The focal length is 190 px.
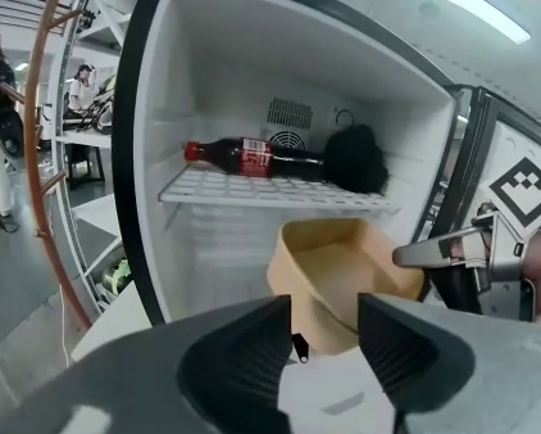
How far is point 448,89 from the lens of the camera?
16.2cm

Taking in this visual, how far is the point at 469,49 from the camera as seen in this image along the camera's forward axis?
1.059m

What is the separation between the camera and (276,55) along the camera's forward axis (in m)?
0.218

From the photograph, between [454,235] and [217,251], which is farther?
[217,251]

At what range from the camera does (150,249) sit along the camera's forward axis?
0.611 feet

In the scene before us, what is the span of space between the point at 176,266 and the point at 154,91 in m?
0.219

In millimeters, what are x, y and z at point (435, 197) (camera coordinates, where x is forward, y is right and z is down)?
(235, 259, -28)

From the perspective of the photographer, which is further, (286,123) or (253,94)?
(286,123)

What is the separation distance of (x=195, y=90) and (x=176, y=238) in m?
0.220

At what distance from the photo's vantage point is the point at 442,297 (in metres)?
0.148

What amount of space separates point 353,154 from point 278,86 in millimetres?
189

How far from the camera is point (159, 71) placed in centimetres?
13.4

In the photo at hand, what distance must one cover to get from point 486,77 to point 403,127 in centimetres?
371.2

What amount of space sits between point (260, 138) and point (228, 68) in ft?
0.443

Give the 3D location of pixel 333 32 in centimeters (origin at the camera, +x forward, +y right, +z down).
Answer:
(13.0, 4.9, -17.5)

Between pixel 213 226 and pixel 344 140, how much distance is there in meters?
0.323

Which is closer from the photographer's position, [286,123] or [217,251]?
[286,123]

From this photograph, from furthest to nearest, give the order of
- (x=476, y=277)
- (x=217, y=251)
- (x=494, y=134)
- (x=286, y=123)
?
(x=217, y=251) → (x=286, y=123) → (x=494, y=134) → (x=476, y=277)

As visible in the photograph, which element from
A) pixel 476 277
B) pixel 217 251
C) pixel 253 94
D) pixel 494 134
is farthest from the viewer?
pixel 217 251

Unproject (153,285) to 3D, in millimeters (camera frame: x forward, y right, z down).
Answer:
(206, -132, 76)

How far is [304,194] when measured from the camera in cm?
27.9

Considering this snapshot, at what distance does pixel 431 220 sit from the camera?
244 mm

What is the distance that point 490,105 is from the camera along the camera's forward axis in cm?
12.7
